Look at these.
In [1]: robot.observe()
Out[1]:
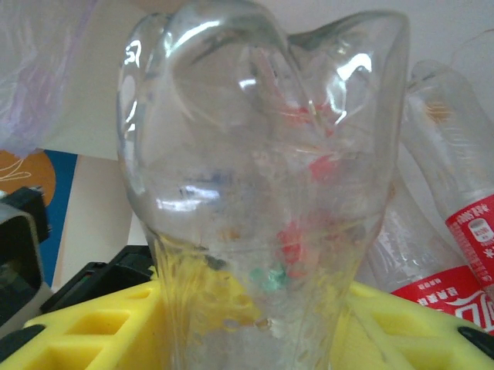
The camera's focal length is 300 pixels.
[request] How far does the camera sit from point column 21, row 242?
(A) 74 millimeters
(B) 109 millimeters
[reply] B
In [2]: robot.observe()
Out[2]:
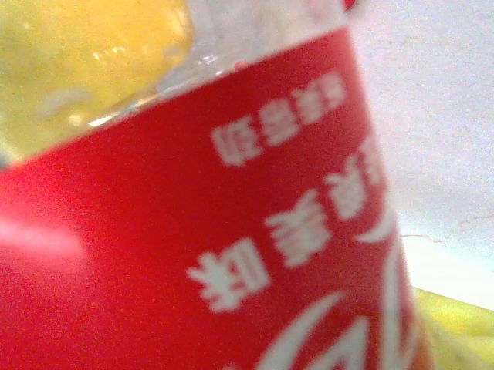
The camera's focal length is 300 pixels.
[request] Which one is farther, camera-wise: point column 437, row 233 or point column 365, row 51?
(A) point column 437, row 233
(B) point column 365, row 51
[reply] B
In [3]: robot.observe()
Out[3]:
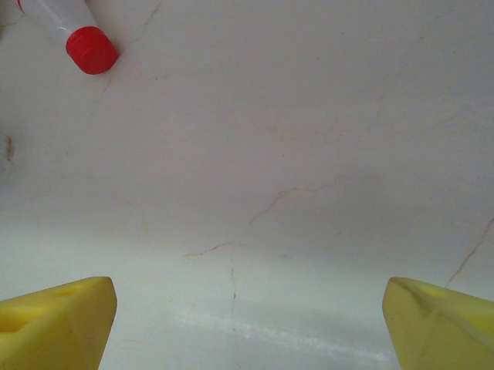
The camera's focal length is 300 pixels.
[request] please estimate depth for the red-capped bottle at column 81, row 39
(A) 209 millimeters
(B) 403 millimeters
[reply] A
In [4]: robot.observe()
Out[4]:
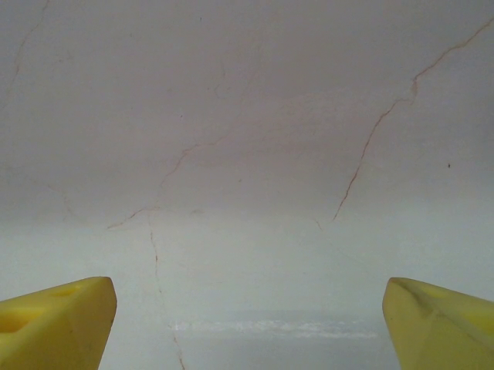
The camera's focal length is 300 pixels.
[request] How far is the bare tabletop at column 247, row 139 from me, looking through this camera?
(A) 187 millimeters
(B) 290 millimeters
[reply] A
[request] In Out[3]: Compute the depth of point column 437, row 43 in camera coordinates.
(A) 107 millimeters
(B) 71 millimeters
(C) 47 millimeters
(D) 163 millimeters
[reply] D
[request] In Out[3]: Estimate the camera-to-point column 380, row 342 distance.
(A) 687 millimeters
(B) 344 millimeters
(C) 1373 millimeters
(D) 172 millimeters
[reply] D
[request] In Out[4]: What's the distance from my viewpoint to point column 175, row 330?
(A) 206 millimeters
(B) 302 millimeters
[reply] A
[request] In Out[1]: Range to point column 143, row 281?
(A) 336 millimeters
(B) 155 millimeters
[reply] B
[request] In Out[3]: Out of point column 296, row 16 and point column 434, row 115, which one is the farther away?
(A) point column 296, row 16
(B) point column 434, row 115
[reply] A
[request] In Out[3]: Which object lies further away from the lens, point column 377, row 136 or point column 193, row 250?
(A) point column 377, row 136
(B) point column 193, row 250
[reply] B
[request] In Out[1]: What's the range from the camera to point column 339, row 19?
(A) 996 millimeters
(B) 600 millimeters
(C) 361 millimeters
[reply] C
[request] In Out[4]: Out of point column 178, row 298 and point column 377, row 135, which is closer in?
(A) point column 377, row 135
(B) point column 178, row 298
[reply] A
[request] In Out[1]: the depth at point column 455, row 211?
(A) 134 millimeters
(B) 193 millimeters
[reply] B
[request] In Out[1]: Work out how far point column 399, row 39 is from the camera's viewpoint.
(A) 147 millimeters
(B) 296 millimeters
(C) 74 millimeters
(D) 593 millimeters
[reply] B
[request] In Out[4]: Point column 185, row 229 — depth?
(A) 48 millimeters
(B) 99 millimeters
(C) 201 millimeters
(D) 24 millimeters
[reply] C
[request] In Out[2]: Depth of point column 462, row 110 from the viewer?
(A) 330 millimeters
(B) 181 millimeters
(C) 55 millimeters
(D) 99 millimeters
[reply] B
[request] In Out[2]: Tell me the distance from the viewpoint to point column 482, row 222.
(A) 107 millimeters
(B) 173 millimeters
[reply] B
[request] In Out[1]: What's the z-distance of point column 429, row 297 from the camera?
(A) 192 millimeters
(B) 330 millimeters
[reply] A
